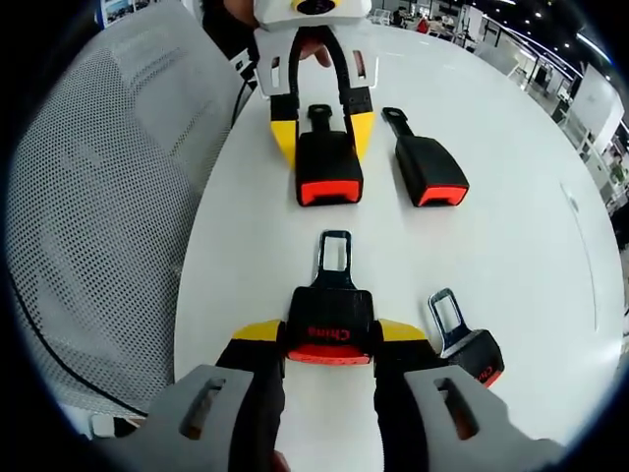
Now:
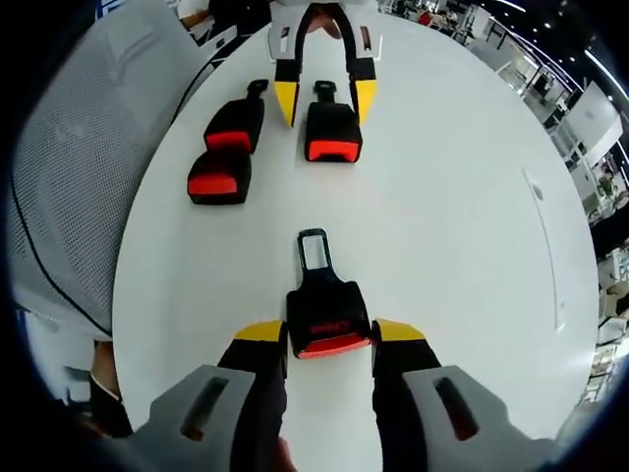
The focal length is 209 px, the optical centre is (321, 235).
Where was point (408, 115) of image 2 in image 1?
[472, 144]
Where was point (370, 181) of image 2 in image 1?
[469, 224]
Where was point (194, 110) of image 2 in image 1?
[245, 138]
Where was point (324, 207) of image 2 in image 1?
[442, 259]
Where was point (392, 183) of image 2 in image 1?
[485, 223]
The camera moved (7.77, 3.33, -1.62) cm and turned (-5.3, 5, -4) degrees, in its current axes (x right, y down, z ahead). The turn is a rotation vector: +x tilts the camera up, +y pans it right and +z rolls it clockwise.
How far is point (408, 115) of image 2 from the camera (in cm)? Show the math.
In image 1: (472, 144)
Lens distortion: too large to triangulate
Depth by eye ≈ 23.1 cm
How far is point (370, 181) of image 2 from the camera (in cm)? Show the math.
In image 1: (469, 224)
Lens distortion: too large to triangulate
Depth by eye ≈ 18.2 cm
